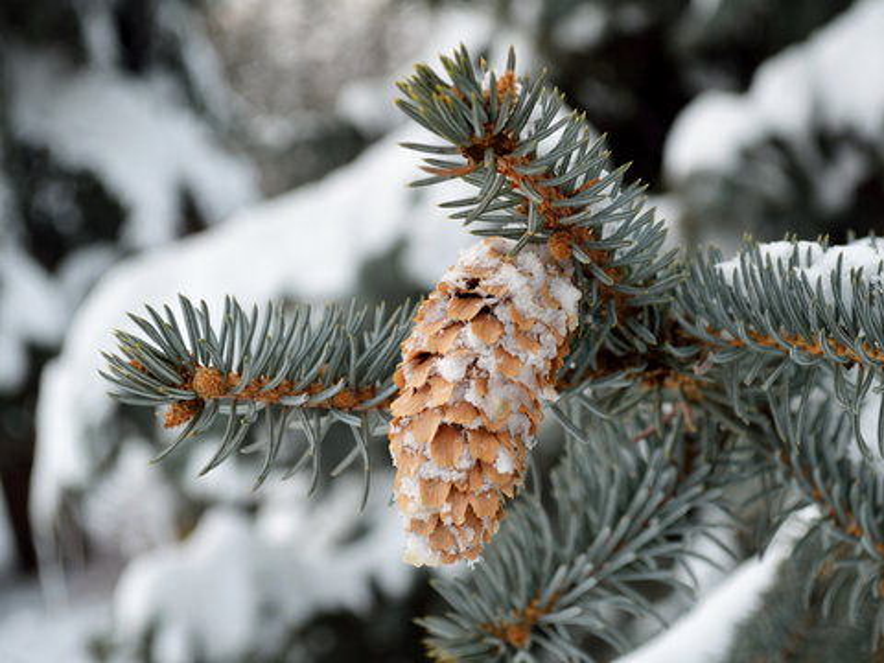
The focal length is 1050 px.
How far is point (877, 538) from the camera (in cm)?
31.0
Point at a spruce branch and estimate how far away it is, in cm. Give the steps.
Position in the image: (546, 192)
Opposite edges: (428, 67), (656, 339)
Apparent size = √((656 - 428)² + (339 - 67)²) = 355 px
Real size ≈ 8.5 cm
Depth = focal length · real size / apparent size = 1050 · 8.5 / 355 = 25.1 cm
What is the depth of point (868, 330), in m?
0.253
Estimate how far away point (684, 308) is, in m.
0.287
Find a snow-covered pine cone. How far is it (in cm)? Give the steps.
Position in the image: (477, 393)
Opposite edges: (426, 562), (518, 253)
Apparent size = √((518 - 426)² + (562 - 253)²) = 322 px
Real size ≈ 7.7 cm
Depth = focal length · real size / apparent size = 1050 · 7.7 / 322 = 25.1 cm
